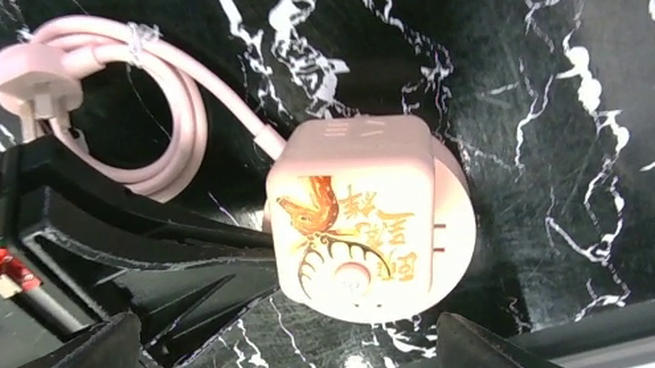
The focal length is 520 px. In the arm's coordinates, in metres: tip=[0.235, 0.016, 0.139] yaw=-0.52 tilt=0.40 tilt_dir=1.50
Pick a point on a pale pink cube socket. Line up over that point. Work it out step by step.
Pale pink cube socket: pixel (371, 215)
Going straight down, the gripper lands at: (337, 170)
Gap right in the picture ≈ 0.021 m
Gap up in the picture ≈ 0.018 m (as if seen from straight overhead; perspective puts the point's pixel below the landing spot)
Picture right, in the arm's axes = (cos(yaw), sin(yaw)) = (cos(-0.52), sin(-0.52)) = (0.868, -0.497)
Picture up, in the arm's axes = (-sin(yaw), cos(yaw)) = (0.497, 0.868)
Move = gap right × picture right + gap up × picture up = 0.021 × (0.868, -0.497) + 0.018 × (0.497, 0.868) = (0.027, 0.005) m
New position = tip + move = (0.235, 0.016) + (0.027, 0.005) = (0.262, 0.021) m
Length of the move = √(0.027² + 0.005²) = 0.027 m
Already lined up (within 0.02 m)? 0.027 ≥ 0.02, so no
